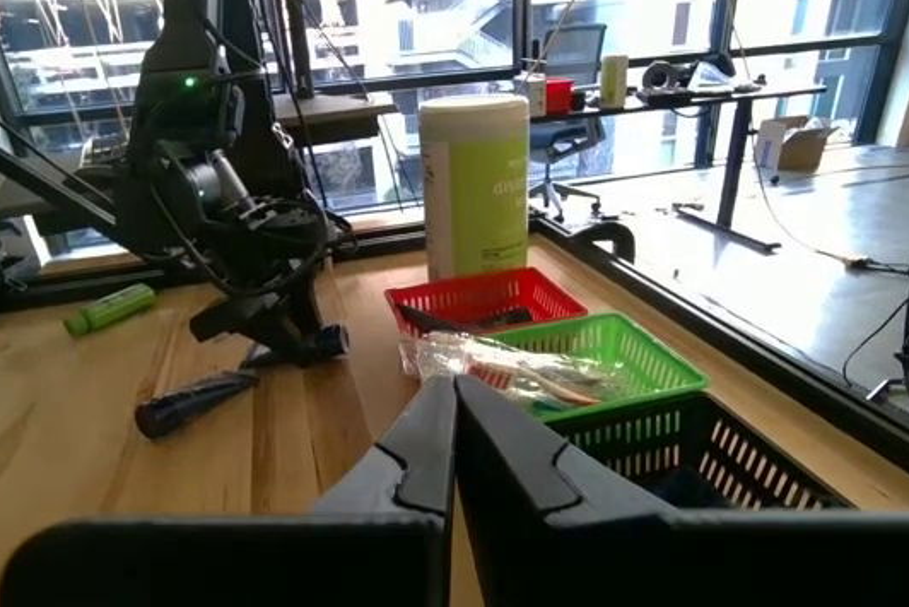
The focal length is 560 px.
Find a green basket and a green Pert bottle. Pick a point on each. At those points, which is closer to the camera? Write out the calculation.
Green basket: at (604, 339), depth ≈ 44.2 cm
Green Pert bottle: at (135, 298), depth ≈ 64.2 cm
Comparison: 44.2 < 64.2
Answer: green basket
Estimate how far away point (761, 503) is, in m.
0.302
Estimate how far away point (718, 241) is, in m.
3.020
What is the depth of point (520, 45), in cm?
334.1
